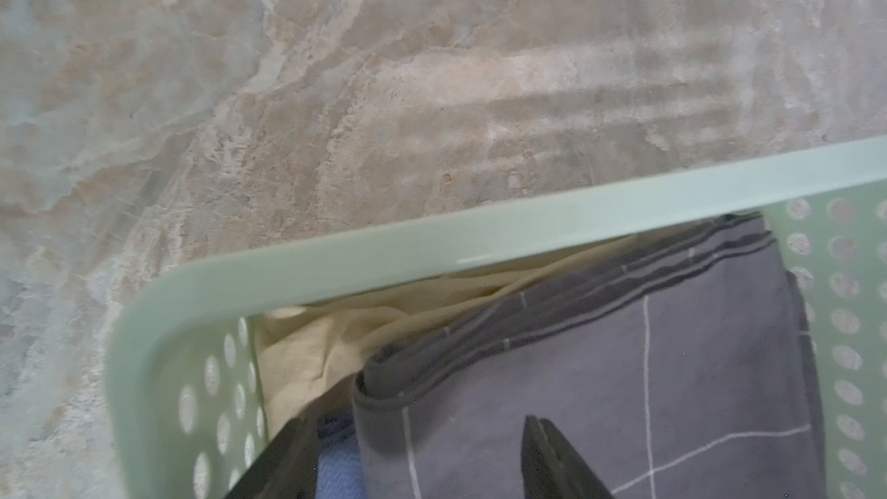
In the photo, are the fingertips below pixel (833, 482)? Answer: No.
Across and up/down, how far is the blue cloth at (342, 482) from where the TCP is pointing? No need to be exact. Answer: 26 mm to the left, 39 mm down.
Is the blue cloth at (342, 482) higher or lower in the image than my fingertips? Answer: Lower.
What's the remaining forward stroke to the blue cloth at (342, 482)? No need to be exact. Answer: Approximately 10 mm.
